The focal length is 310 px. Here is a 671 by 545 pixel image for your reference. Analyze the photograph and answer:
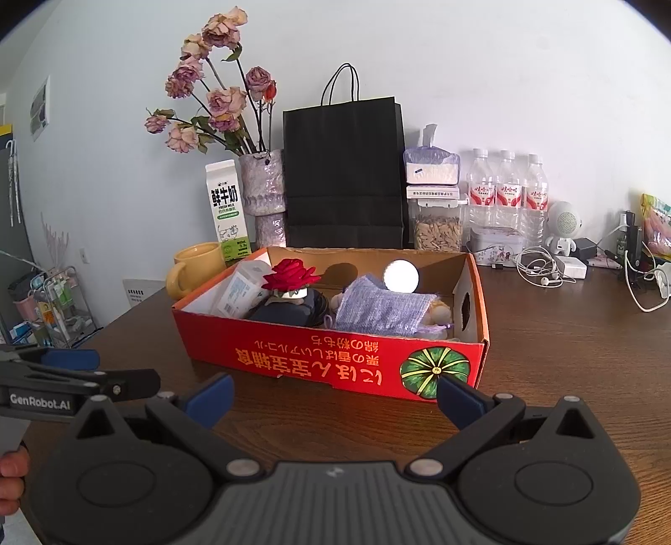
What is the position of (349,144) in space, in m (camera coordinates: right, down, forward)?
(0.025, -0.317, 0.567)

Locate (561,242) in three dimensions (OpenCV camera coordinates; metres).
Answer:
(0.494, -0.132, 0.546)

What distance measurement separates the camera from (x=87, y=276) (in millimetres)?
1312

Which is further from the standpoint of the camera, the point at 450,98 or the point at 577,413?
the point at 450,98

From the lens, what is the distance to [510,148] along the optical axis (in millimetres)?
543

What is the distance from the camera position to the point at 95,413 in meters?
0.064

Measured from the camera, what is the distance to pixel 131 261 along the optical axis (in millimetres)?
1112

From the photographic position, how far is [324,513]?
1.69 inches

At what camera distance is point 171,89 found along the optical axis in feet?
1.686

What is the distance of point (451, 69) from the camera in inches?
19.87

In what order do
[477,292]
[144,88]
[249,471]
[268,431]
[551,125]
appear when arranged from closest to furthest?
[249,471], [268,431], [477,292], [551,125], [144,88]

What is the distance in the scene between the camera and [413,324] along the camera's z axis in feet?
0.879

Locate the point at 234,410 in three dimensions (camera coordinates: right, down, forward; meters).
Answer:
(-0.098, 0.103, 0.277)

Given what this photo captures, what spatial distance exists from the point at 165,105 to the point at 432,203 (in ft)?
2.908

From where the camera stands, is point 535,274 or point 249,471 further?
point 535,274

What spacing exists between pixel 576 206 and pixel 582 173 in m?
0.083

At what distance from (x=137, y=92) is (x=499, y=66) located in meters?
1.128

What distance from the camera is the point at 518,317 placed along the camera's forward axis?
38.1cm

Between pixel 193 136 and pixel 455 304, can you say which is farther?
pixel 193 136

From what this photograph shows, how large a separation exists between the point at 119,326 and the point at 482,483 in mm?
575

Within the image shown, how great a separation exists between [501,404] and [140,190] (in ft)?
4.032

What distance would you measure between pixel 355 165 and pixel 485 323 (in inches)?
17.83

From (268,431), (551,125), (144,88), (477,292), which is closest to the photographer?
(268,431)
